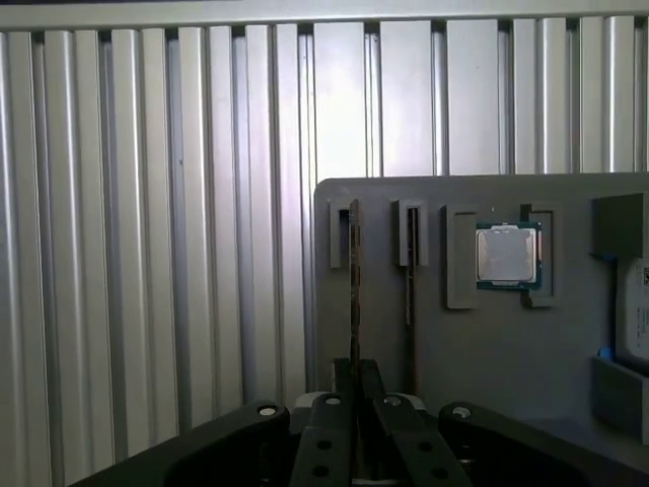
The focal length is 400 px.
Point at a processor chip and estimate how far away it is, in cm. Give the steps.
Position in the image: (508, 248)
Edges: (507, 224), (509, 288)
Size in pixels = sqrt((509 - 507)^2 + (288 - 224)^2) = 64 px
Real size: about 3.6 cm
Distance = focal length * real size / size in pixels = 400 * 3.6 / 64 = 22.5 cm
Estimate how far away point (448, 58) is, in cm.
23.3
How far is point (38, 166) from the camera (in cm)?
23.6
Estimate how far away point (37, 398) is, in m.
0.239
